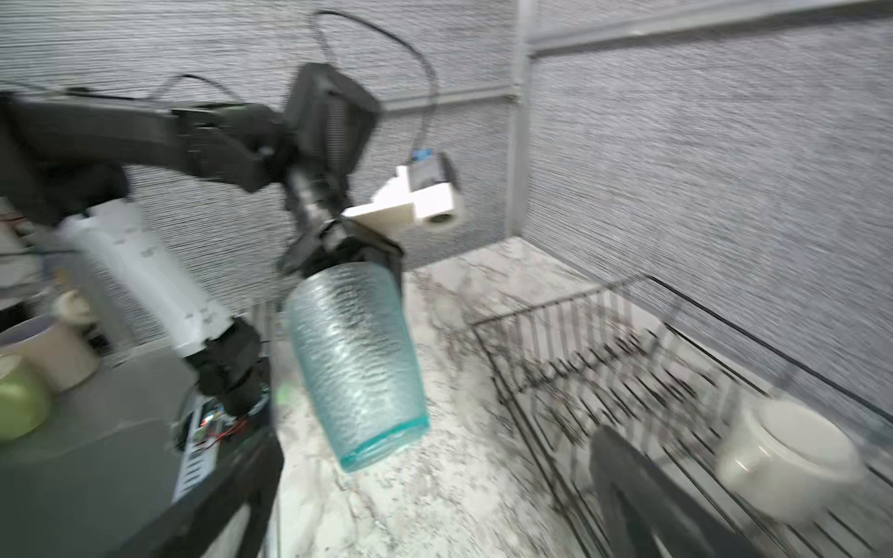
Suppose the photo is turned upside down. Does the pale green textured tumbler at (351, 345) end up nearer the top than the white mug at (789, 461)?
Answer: no
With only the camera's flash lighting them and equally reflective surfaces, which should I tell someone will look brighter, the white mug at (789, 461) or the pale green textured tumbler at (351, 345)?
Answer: the pale green textured tumbler
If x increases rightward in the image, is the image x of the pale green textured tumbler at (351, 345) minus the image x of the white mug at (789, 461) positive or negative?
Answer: negative
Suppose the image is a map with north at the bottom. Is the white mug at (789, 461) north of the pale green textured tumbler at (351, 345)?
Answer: yes
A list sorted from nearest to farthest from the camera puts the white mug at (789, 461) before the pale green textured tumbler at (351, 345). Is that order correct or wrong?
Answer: wrong
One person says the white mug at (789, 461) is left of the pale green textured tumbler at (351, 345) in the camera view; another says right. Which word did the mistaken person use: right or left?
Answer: left
